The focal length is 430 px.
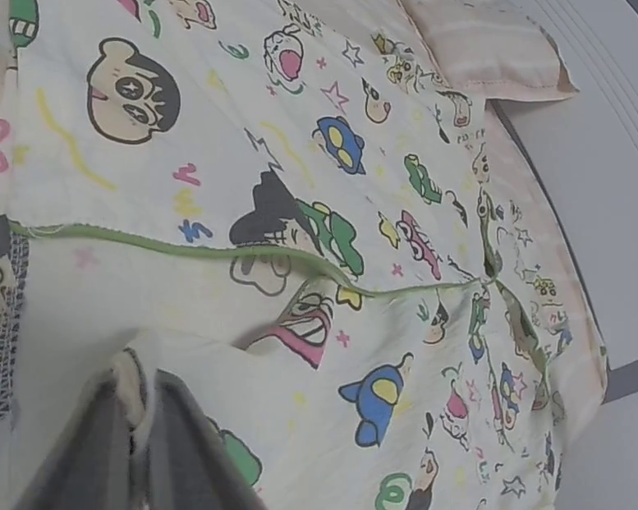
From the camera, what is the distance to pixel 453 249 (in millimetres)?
361

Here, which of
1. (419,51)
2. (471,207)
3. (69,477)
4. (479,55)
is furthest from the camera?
(479,55)

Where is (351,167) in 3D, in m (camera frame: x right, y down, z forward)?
(0.021, -0.053, 0.274)

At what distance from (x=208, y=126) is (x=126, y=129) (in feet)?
0.140

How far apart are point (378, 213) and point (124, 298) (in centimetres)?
17.9

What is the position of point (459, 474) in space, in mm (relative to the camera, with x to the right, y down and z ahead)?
(88, 127, 255)

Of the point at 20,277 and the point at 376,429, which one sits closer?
the point at 20,277

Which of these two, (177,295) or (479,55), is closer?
(177,295)

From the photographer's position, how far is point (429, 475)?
0.227 meters

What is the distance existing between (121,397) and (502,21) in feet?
3.221

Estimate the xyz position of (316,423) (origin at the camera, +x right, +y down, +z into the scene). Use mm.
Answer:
(2, 62, 163)

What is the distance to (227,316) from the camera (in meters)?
0.146

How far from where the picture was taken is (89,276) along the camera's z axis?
10.9 centimetres

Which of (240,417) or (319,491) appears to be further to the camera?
(319,491)

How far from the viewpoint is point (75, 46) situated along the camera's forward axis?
0.125 m

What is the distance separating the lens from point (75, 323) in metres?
0.101

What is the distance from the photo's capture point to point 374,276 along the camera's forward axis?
0.780 ft

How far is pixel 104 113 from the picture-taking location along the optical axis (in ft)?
0.413

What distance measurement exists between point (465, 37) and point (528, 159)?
38.7cm

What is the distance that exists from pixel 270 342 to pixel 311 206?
0.289 ft

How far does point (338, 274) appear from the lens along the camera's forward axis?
19.6 cm

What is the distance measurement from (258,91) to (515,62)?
30.32 inches

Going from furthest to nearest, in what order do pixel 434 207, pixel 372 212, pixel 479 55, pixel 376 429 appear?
pixel 479 55 → pixel 434 207 → pixel 372 212 → pixel 376 429
